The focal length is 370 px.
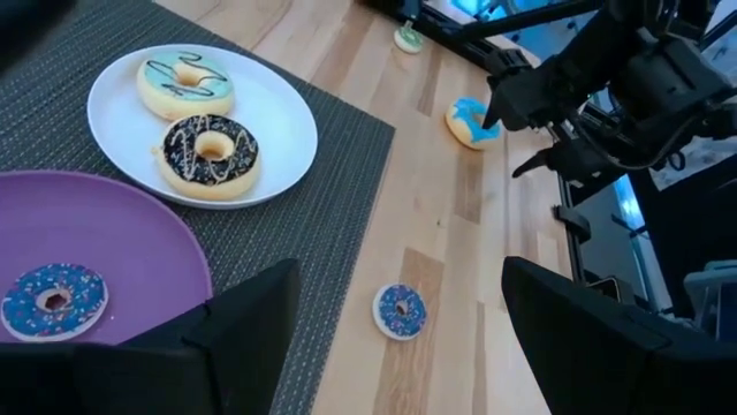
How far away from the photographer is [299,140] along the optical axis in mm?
389

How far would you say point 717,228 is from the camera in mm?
1928

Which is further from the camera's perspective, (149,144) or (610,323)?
(149,144)

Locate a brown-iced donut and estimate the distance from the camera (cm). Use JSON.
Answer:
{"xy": [207, 155], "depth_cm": 31.7}

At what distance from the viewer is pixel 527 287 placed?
0.301 feet

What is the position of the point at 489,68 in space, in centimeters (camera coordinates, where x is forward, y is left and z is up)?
(46.5, -14.9, 17.8)

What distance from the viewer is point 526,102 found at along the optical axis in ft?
1.27

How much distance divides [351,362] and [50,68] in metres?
0.37

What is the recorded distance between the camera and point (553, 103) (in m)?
0.39

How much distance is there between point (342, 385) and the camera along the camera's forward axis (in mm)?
287

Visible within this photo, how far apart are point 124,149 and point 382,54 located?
399 millimetres

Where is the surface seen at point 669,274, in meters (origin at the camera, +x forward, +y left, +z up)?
(2.044, -1.656, -0.353)

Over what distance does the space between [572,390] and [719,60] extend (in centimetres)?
323.6

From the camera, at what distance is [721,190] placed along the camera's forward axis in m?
2.02

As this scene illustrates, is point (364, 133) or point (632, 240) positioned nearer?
point (364, 133)

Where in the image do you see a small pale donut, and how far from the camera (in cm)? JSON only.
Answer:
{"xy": [405, 37], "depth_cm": 61.4}

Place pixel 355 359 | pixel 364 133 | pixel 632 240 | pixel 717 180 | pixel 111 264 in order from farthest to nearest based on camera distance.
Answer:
pixel 632 240 → pixel 717 180 → pixel 364 133 → pixel 355 359 → pixel 111 264

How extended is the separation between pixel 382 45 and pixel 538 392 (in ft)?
1.70

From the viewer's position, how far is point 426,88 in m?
0.57
